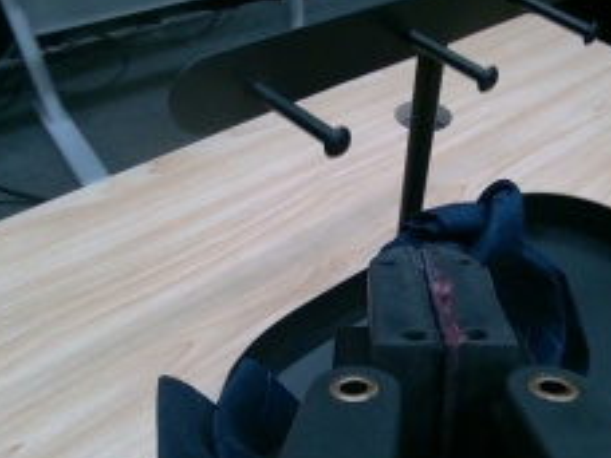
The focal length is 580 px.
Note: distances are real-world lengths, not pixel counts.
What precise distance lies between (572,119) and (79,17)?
4.681 feet

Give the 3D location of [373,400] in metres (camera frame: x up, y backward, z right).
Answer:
(-0.020, -0.067, 0.008)

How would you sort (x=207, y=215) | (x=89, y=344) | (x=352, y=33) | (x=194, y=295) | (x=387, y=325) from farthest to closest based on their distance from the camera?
(x=207, y=215)
(x=194, y=295)
(x=89, y=344)
(x=352, y=33)
(x=387, y=325)

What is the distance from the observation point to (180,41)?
2023mm

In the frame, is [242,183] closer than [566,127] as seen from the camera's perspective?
Yes

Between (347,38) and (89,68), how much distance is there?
1890 millimetres

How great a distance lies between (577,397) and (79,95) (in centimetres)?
190.4

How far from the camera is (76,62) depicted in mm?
1925

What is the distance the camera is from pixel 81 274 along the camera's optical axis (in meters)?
0.39

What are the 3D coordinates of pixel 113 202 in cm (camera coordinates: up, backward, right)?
(1.9, -43.6, -13.7)

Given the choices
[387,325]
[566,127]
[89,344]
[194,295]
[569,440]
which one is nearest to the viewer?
[569,440]

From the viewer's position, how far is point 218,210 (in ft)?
1.40

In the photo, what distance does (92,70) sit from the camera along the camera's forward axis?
1.89 m

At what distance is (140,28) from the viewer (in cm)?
208.2

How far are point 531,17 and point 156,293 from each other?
52.2cm

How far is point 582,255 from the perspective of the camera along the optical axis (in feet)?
1.23

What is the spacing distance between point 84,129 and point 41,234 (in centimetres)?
133.6

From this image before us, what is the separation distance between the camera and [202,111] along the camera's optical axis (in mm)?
174

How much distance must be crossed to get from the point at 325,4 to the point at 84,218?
2.02 m

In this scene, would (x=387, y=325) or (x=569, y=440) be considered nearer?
(x=569, y=440)

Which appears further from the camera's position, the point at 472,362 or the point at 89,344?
the point at 89,344

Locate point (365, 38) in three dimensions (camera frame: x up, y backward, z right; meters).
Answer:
(0.064, -0.199, 0.021)

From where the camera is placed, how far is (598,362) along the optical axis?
1.025 feet
